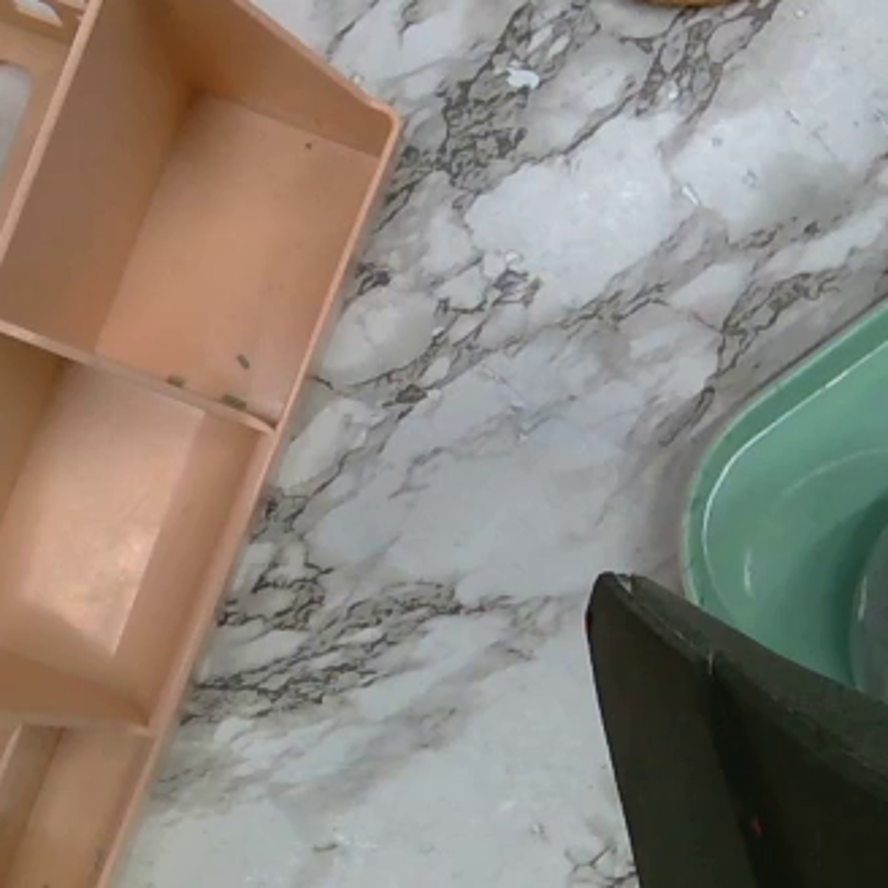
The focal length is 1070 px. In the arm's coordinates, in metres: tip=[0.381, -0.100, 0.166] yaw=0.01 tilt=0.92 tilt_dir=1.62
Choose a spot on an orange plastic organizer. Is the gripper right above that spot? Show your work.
Orange plastic organizer: pixel (139, 299)
Where the gripper would land: (326, 559)
Offset right in the image: about -0.052 m
Offset up in the image: about 0.074 m
Image right, in the arm's axes = (cos(yaw), sin(yaw)) = (cos(0.01), sin(0.01)) = (1.000, 0.010)
Image up, in the arm's axes = (-sin(yaw), cos(yaw)) = (-0.010, 1.000)
Move = offset right * image right + offset up * image up = -0.052 * (1.000, 0.010) + 0.074 * (-0.010, 1.000) = (-0.053, 0.073) m
Target = tip + move = (0.381, -0.100) + (-0.053, 0.073) = (0.328, -0.027) m
Length of the move = sqrt((-0.053)^2 + 0.073^2) = 0.090 m
Lined up (within 0.02 m)? 0.090 >= 0.02, so no
